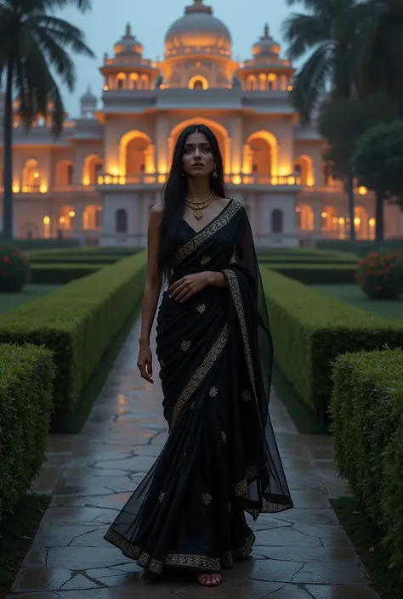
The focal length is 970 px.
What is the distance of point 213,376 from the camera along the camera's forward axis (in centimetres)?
400

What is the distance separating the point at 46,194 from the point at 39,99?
1007 inches

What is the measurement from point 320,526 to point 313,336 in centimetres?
252

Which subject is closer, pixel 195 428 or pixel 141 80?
pixel 195 428

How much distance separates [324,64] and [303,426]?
3021 cm

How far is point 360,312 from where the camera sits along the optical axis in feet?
28.1

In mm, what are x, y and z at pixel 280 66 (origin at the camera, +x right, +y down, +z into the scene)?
(4565, -13377, 55688)

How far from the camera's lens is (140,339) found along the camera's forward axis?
4.25 m

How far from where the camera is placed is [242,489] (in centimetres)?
397

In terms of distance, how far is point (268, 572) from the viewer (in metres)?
4.00

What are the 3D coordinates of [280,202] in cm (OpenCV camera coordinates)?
(402, -496, 4959)

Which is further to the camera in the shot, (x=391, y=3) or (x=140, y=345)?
(x=391, y=3)

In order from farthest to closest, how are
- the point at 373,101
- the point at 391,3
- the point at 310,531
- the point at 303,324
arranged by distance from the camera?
the point at 373,101 > the point at 391,3 > the point at 303,324 > the point at 310,531

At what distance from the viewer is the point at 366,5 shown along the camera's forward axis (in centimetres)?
3088

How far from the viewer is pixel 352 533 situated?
4.59 m

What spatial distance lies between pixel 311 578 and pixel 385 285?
1512cm

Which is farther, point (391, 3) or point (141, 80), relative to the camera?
point (141, 80)

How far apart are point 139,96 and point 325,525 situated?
48897mm

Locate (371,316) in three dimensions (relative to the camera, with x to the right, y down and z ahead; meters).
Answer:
(1.41, 0.14, 8.08)

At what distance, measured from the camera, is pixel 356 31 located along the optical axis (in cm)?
3309

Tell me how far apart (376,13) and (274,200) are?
67.0ft

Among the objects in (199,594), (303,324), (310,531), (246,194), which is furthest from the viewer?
(246,194)

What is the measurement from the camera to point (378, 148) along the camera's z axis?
96.2ft
